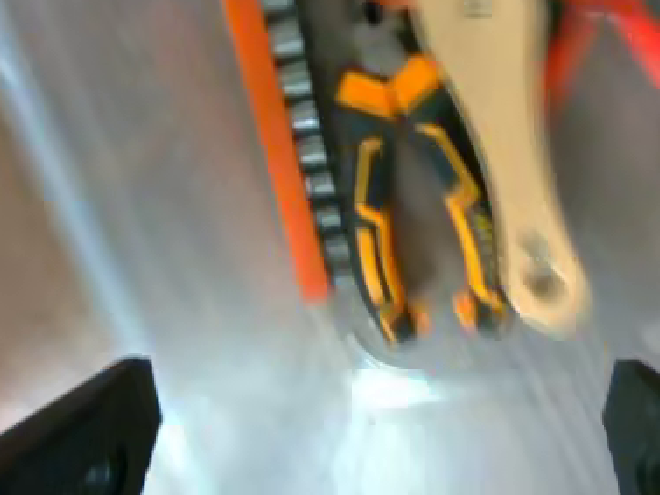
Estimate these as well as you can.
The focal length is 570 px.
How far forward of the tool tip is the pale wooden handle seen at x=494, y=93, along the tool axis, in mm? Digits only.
105
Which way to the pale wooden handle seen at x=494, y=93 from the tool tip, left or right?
right
